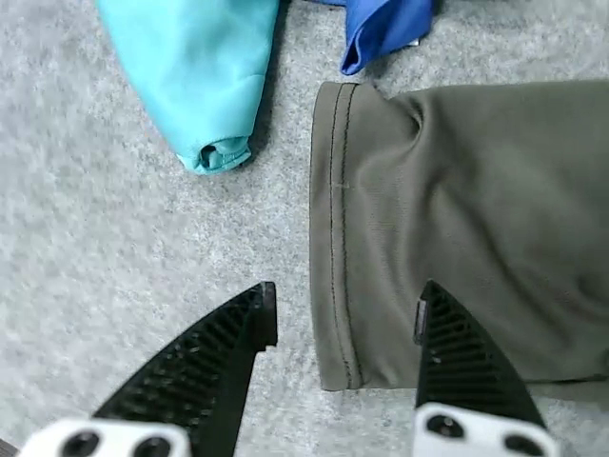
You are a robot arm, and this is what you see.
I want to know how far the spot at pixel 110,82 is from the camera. 27.1cm
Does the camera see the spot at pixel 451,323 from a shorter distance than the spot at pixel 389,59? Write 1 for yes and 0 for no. 1
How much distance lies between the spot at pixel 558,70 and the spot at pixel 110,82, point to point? 25.0cm
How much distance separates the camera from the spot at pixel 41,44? 28.1cm
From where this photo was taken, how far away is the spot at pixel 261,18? 23.6cm
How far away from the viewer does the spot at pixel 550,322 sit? 20.9cm
